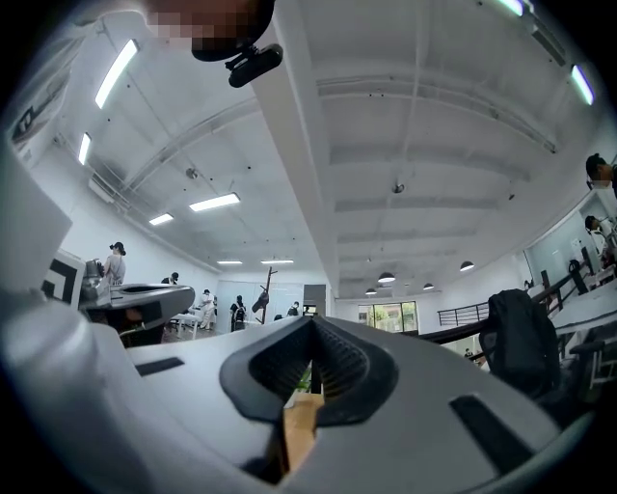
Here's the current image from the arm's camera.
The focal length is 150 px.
The camera sees pixel (282, 201) at a depth of 12 feet.
The depth at pixel (183, 273) is 16 feet.
The depth of pixel (366, 115) is 5 feet.
From the camera, pixel (188, 240) is more distant than pixel (348, 211) by 4 feet.
Depth comparison of pixel (226, 154) and pixel (423, 139): the farther is pixel (226, 154).
distance from pixel (348, 211) to pixel (226, 154) is roughly 10 feet
The distance separating pixel (188, 240) and pixel (366, 115) is roughly 23 feet.
